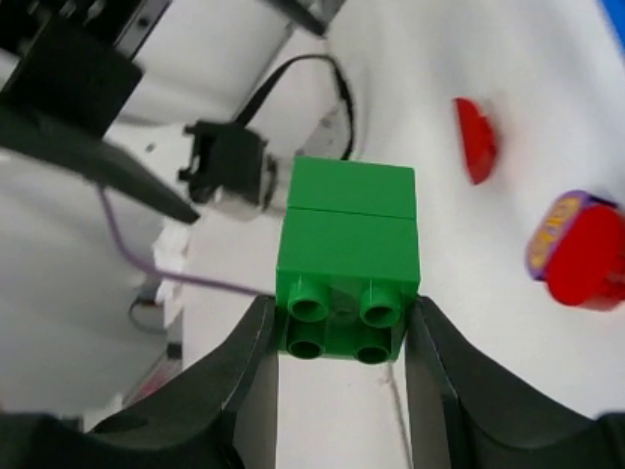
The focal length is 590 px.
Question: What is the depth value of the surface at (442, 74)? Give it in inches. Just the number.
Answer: 20.7

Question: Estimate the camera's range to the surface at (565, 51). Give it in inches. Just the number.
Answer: 15.9

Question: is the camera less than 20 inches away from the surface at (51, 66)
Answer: Yes.

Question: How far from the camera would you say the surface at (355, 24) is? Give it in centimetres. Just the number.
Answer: 69.0

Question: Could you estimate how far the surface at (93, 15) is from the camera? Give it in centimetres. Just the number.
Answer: 26.0

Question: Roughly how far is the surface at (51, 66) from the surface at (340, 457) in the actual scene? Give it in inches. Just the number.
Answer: 16.8

